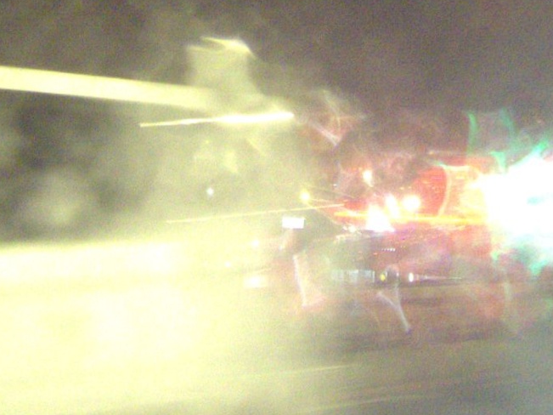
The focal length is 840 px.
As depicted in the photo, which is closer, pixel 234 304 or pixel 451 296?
pixel 234 304

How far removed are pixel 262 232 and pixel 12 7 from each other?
1266 millimetres

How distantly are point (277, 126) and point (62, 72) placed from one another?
0.94 m

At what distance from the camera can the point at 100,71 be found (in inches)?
118

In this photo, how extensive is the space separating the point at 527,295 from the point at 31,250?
310 inches

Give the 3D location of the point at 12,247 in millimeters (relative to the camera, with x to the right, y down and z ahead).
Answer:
(-854, 123, 2614)

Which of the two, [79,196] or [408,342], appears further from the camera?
[408,342]

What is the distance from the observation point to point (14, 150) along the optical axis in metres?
2.63

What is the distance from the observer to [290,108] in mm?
3537

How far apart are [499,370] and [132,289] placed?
19.8 ft

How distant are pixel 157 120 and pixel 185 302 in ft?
2.13

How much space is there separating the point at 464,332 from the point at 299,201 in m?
6.55

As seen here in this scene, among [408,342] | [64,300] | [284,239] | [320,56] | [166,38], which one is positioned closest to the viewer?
[64,300]

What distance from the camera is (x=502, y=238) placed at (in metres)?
14.8

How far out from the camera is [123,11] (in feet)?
9.21

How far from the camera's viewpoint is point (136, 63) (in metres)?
2.99

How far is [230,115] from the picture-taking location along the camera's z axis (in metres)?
3.32

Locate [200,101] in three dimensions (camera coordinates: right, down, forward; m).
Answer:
(-0.30, -0.39, 3.23)

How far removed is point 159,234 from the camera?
9.81 ft

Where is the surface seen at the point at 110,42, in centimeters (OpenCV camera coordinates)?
(-58, -56, 287)

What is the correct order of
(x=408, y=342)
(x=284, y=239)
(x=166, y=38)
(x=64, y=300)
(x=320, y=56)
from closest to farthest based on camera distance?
(x=64, y=300) → (x=166, y=38) → (x=284, y=239) → (x=320, y=56) → (x=408, y=342)

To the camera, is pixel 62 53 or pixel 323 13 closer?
pixel 62 53

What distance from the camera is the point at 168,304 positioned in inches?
116
